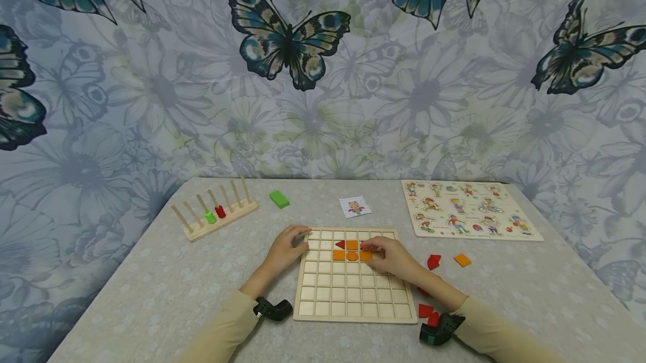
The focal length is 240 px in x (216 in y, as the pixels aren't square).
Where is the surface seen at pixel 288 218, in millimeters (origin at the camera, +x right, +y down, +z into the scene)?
(-106, 109, 613)

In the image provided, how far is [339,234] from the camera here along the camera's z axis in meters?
0.576

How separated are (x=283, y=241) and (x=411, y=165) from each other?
0.429 meters

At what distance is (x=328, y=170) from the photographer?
727 mm

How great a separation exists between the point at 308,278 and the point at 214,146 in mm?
452

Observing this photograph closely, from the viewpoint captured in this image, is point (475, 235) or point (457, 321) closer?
point (457, 321)

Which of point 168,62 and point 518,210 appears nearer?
point 168,62

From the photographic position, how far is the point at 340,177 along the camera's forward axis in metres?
0.739

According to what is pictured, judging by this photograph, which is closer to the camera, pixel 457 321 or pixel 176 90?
pixel 457 321

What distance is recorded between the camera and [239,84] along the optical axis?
21.15 inches

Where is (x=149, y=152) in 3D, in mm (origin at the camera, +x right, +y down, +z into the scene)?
(-456, -77, 614)

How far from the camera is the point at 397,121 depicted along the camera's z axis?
1.957 feet

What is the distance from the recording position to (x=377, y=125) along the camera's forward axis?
0.614m

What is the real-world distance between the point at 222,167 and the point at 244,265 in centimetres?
34.8

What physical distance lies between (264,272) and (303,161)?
1.219 ft

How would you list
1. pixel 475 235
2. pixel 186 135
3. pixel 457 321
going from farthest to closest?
pixel 186 135
pixel 475 235
pixel 457 321

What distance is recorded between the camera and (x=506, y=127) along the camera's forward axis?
23.50 inches

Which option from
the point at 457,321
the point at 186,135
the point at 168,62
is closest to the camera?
the point at 457,321

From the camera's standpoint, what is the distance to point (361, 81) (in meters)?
0.539

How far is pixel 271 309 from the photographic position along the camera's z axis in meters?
0.413

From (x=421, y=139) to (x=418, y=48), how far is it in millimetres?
245

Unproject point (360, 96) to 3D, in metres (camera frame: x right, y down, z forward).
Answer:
(0.070, -0.216, 0.564)

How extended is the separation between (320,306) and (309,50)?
0.551m
